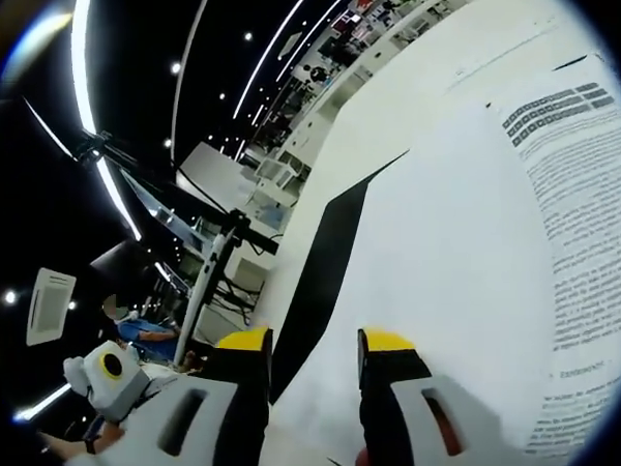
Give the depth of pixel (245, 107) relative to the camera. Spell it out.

Four hundred fifty-one centimetres

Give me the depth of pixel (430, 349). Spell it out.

Ten centimetres

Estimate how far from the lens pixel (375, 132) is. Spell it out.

Thirty-seven centimetres

